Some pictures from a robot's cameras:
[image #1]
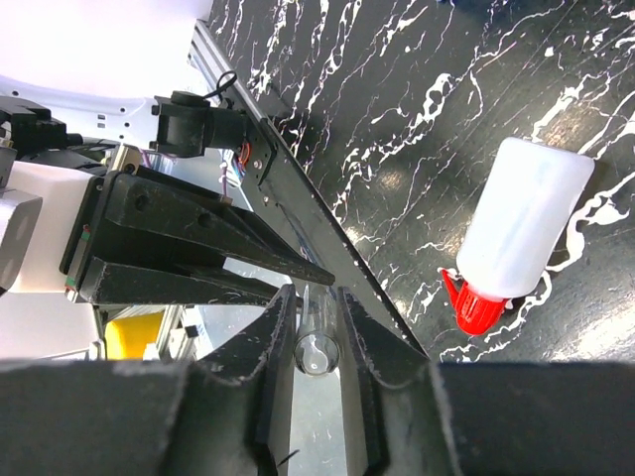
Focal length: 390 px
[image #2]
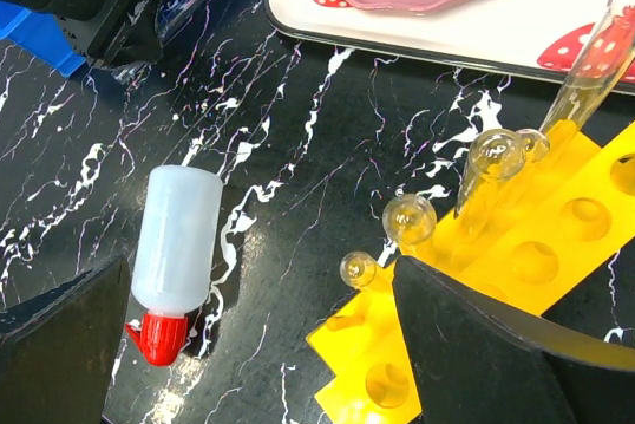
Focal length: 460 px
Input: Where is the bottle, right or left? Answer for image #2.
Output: left
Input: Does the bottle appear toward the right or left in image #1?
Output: right
